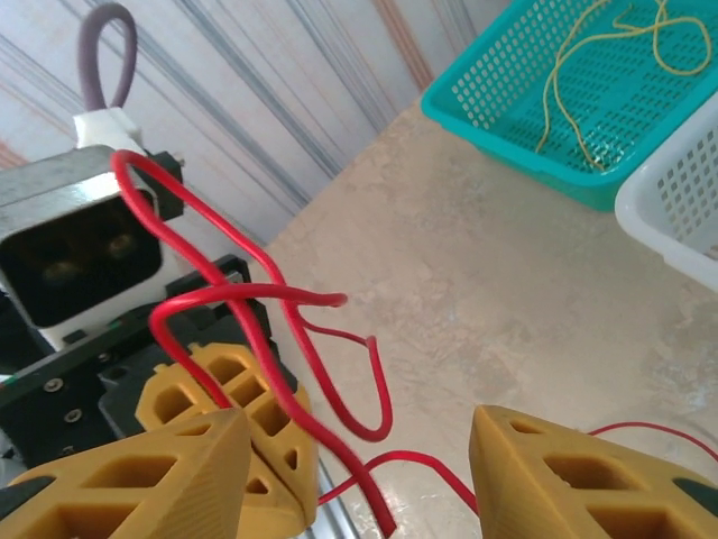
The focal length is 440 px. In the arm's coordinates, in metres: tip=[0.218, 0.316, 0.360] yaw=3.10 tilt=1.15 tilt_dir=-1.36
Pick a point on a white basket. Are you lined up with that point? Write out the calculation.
White basket: at (666, 201)
Spot straight below the gripper: (578, 538)
Error right in the image ≈ 0.136 m
Error up in the image ≈ 0.225 m
Image right, in the arm's axes = (cos(yaw), sin(yaw)) = (cos(3.10), sin(3.10)) = (-0.999, 0.042)
Image up, in the arm's axes = (-sin(yaw), cos(yaw)) = (-0.042, -0.999)
Move = error right * image right + error up * image up = 0.136 * (-0.999, 0.042) + 0.225 * (-0.042, -0.999) = (-0.145, -0.219) m
Target = tip + move = (0.218, 0.316) + (-0.145, -0.219) = (0.073, 0.097) m
Distance to move = sqrt((-0.145)^2 + (-0.219)^2) = 0.263 m
Lined up (within 0.02 m)? 0.263 >= 0.02, so no
